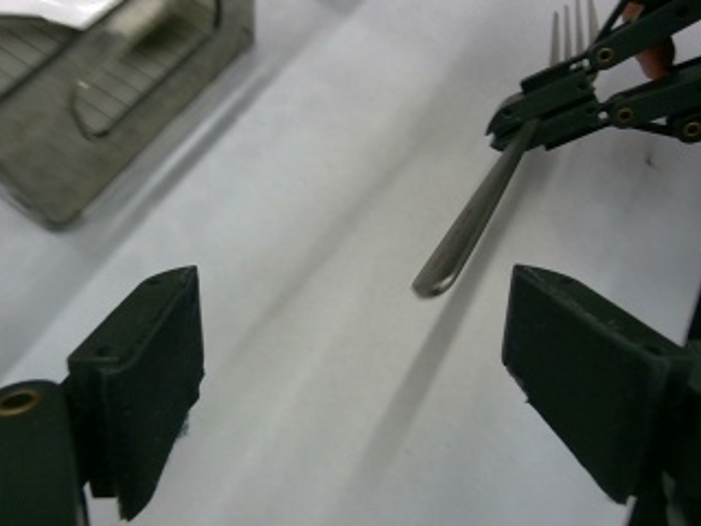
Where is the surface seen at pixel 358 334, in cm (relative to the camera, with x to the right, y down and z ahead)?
(0.3, 3.1, 20.7)

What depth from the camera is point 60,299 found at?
0.623 feet

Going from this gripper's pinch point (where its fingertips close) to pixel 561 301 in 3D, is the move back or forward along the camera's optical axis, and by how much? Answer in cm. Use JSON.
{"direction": "back", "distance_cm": 2.9}

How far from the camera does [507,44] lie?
28.9cm

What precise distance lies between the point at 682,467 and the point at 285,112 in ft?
0.721

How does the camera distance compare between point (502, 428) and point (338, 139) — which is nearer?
point (502, 428)

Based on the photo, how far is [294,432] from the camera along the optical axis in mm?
187

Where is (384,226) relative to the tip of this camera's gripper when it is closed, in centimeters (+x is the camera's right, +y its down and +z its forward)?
(1.4, -2.5, 11.5)

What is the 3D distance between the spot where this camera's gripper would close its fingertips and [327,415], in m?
0.096

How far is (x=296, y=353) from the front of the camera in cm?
19.9

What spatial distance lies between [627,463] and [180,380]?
0.073 meters

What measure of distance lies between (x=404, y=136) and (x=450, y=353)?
113mm

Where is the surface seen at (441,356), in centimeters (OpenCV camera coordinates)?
(3.9, 4.0, 21.0)

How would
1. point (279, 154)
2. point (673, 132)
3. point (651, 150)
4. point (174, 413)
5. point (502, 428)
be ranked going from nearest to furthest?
point (174, 413) → point (673, 132) → point (502, 428) → point (279, 154) → point (651, 150)

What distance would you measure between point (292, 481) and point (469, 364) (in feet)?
0.292

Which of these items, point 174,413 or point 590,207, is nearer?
point 174,413

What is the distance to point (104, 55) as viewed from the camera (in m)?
0.162

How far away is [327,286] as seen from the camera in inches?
8.37

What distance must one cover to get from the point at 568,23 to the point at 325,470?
0.298 m

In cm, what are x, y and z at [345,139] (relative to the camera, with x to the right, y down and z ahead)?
(-0.3, -6.3, 24.4)

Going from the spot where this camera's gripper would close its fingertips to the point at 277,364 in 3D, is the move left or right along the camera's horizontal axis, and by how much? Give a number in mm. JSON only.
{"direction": "left", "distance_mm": 32}

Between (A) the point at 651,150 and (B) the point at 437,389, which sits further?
(A) the point at 651,150

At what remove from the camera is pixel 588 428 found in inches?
3.12

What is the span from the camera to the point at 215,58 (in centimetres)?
22.9

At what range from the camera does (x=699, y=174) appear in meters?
0.274

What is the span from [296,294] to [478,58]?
180 mm

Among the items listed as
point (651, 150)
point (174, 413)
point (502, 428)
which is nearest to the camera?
point (174, 413)
